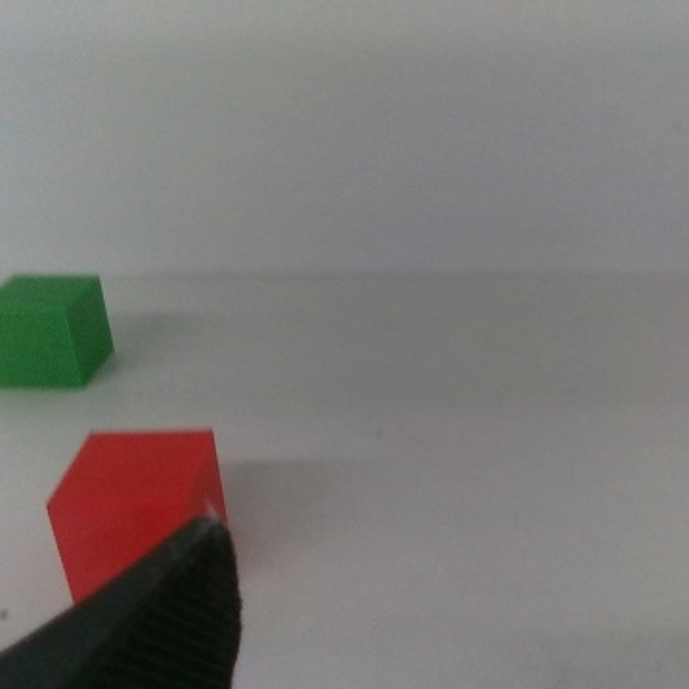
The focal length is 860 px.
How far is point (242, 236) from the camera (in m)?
0.642
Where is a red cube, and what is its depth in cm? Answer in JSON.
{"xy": [142, 479], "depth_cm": 33.6}
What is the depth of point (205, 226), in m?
0.638
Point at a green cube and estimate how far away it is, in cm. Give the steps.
Location: (41, 318)
Edge pixels: (43, 276), (43, 387)
Size in the image = 387 - 276 = 111 px
Real size ≈ 6.6 cm
Depth = focal length * real size / size in the image = 860 * 6.6 / 111 = 51.1 cm
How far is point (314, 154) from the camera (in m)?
0.613
